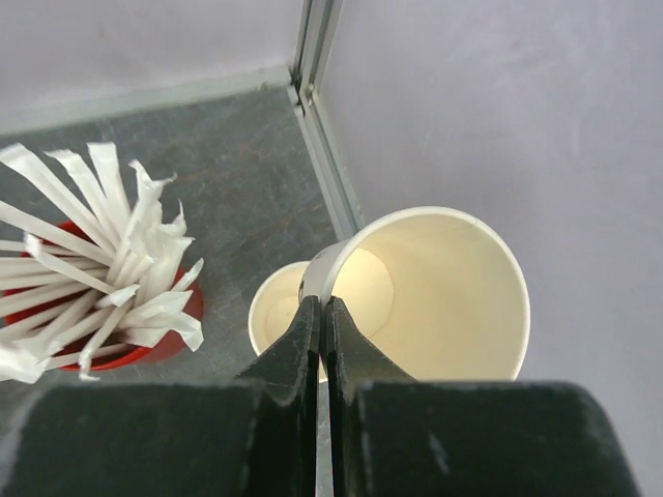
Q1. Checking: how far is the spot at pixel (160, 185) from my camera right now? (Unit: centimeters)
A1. It's 23.3 centimeters away.

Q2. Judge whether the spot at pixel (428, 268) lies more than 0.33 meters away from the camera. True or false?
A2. false

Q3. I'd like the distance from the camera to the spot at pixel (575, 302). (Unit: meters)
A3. The spot at pixel (575, 302) sits about 0.230 meters away.

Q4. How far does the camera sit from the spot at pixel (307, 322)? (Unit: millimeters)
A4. Maybe 115 millimeters.

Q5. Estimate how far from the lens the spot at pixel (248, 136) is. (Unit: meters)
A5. That's 0.475 meters.

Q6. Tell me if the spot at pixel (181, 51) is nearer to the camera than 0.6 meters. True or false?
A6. true

